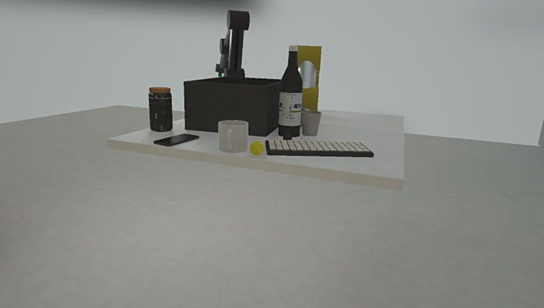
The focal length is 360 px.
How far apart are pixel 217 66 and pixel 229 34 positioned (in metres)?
0.317

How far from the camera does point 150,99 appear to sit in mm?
1209

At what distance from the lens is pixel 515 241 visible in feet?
7.271

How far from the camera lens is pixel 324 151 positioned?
1012 millimetres

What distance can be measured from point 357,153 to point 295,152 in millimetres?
176

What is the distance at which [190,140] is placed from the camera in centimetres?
112.5

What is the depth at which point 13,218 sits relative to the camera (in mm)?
2266

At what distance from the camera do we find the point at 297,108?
3.972 feet

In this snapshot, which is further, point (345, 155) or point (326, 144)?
point (326, 144)

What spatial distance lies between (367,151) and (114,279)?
136.1 cm

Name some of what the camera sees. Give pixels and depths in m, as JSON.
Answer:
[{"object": "bottle", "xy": [290, 97], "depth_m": 1.194}, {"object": "jar", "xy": [160, 109], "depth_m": 1.211}, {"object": "cup", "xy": [310, 122], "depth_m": 1.241}, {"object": "keyboard", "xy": [317, 148], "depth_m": 1.025}]

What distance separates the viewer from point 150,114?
48.28 inches

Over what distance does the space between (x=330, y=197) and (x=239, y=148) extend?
1912 millimetres

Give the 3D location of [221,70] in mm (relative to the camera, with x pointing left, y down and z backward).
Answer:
(286, -472, -2051)

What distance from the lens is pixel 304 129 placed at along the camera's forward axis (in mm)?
1261

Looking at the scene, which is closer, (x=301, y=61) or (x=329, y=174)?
(x=329, y=174)

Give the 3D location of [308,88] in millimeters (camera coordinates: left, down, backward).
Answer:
(-144, -257, -1411)

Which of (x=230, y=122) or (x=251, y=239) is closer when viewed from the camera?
(x=230, y=122)
